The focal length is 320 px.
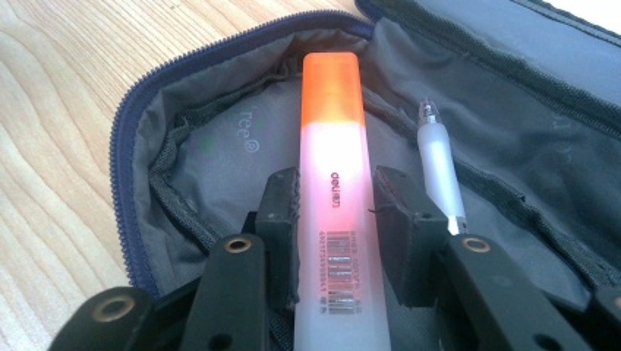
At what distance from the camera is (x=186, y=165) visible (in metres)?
0.12

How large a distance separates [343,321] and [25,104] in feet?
0.61

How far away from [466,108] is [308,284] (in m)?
0.10

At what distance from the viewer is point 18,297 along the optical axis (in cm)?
11.8

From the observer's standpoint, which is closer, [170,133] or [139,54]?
[170,133]

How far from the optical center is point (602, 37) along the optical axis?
15.5 cm

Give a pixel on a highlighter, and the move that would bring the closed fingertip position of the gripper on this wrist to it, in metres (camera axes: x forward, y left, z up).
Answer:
[333, 146], offset (-0.014, 0.002, 0.015)

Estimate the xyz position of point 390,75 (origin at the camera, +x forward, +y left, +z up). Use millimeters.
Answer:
(144, -37, 45)

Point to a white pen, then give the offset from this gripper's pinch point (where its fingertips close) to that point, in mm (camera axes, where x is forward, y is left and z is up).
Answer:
(438,165), offset (3, -38, 10)

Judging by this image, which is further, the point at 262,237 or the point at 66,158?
the point at 66,158

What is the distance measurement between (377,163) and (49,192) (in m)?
0.14

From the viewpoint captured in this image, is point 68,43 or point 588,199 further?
point 68,43

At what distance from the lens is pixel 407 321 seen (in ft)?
0.34

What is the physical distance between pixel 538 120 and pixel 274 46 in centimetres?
10.6

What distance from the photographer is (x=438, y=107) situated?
5.42 inches

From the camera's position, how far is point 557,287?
11.1cm

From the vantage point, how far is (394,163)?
13.4 cm

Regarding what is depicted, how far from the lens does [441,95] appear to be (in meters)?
0.14

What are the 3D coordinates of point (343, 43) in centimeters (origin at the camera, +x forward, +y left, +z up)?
(15.0, -1.6, 6.2)
